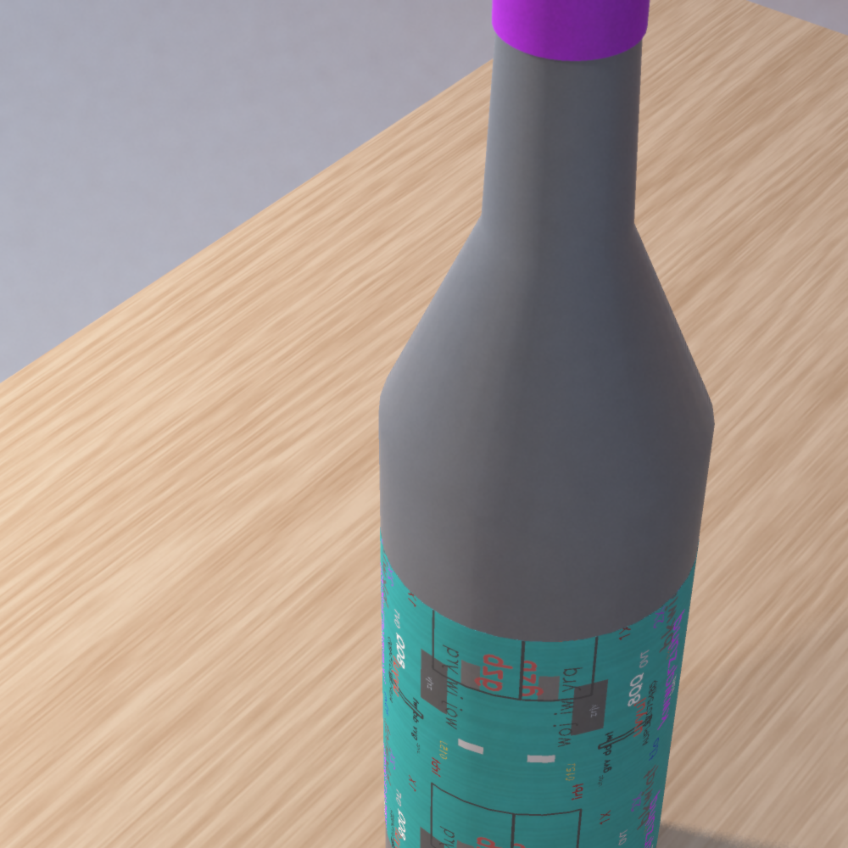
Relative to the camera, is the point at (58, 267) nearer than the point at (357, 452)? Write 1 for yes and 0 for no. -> 0
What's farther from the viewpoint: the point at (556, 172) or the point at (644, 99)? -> the point at (644, 99)
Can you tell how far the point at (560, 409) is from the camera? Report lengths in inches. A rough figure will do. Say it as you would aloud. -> fifteen inches
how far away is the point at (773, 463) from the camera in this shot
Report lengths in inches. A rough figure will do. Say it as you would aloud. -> twenty-seven inches
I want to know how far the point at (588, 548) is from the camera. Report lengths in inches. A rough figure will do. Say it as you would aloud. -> sixteen inches
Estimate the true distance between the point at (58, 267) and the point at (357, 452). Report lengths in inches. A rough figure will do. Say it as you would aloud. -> sixty-nine inches
